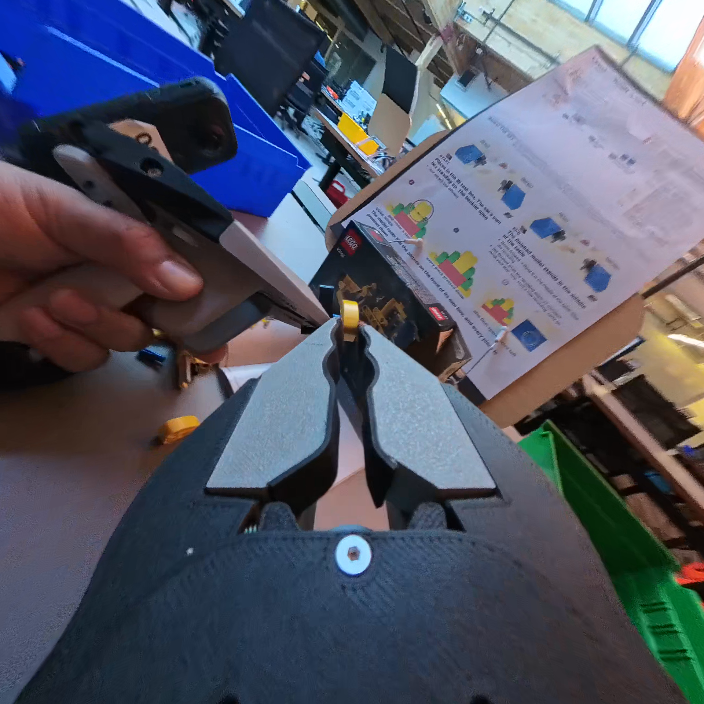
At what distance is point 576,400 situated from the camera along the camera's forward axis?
1645 mm

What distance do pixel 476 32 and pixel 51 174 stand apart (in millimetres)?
7414

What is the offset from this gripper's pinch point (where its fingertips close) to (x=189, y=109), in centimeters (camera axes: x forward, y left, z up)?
(2.5, 9.7, 13.1)

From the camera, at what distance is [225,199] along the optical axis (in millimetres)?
384

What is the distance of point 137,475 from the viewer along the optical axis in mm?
159

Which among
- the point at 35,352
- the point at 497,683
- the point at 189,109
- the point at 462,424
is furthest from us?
the point at 189,109

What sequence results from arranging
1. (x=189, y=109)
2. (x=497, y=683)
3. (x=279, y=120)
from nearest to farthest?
(x=497, y=683)
(x=189, y=109)
(x=279, y=120)

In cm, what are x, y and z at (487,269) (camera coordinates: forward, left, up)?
(34.8, -16.0, 9.7)

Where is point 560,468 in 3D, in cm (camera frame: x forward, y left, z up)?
(37.1, -26.2, -14.6)

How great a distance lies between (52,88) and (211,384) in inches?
9.41

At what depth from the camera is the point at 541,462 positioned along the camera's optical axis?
0.307 meters

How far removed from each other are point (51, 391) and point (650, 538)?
1.876 ft

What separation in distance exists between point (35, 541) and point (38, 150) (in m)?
0.183

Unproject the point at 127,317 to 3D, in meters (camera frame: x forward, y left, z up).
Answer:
(0.148, 0.113, 0.017)

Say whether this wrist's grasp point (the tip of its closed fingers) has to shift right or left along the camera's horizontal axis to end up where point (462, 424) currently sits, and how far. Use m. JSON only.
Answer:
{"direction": "right", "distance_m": 0.030}

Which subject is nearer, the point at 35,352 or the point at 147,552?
the point at 147,552

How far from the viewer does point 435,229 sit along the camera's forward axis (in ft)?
1.201

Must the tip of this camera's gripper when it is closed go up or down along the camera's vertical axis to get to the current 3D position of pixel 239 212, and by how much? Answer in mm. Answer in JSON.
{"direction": "up", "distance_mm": 183}

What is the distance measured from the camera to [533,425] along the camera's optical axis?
181.4cm

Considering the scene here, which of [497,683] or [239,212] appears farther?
[239,212]

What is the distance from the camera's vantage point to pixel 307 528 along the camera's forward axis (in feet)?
0.643

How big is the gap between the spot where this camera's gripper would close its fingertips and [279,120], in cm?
541.7

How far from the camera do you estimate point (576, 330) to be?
32.3 cm

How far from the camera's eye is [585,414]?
170.7 centimetres

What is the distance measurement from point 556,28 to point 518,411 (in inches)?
271.49

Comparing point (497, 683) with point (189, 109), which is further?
point (189, 109)

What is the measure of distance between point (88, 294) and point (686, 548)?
3746 millimetres
